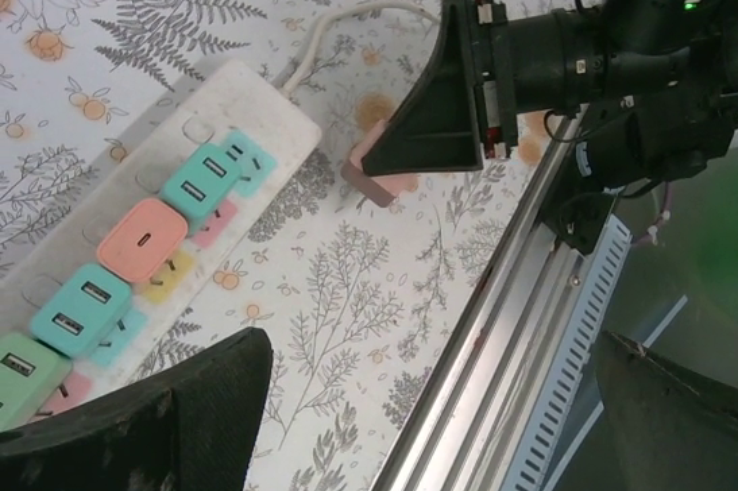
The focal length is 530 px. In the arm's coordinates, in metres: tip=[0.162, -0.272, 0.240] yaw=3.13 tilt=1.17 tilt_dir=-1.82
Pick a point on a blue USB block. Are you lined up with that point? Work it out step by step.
Blue USB block: pixel (88, 305)
Where the gripper would land, going straight down: (258, 374)
Offset right in the picture ≈ -0.095 m
Offset up in the picture ≈ 0.025 m
Picture right, in the arm's axes = (cos(yaw), sin(yaw)) = (cos(3.13), sin(3.13)) = (-1.000, 0.012)
Picture up, in the arm's axes = (-sin(yaw), cos(yaw)) = (-0.012, -1.000)
Move = offset right × picture right + offset up × picture up = -0.095 × (-1.000, 0.012) + 0.025 × (-0.012, -1.000) = (0.095, -0.026) m
Target = tip + move = (0.162, -0.272) + (0.095, -0.026) = (0.257, -0.298) m
Distance to move = √(0.095² + (-0.026)²) = 0.098 m
Lined up (within 0.02 m)? 0.098 ≥ 0.02, so no
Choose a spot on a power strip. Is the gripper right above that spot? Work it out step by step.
Power strip: pixel (235, 100)
Where the gripper would land, going straight down: (258, 374)
Offset right in the picture ≈ -0.037 m
Offset up in the picture ≈ 0.172 m
Picture right, in the arm's axes = (cos(yaw), sin(yaw)) = (cos(3.13), sin(3.13)) = (-1.000, 0.012)
Picture up, in the arm's axes = (-sin(yaw), cos(yaw)) = (-0.012, -1.000)
Move = offset right × picture right + offset up × picture up = -0.037 × (-1.000, 0.012) + 0.172 × (-0.012, -1.000) = (0.035, -0.172) m
Target = tip + move = (0.162, -0.272) + (0.035, -0.172) = (0.197, -0.444) m
Distance to move = √(0.035² + (-0.172)²) = 0.176 m
Lined up (within 0.02 m)? 0.176 ≥ 0.02, so no
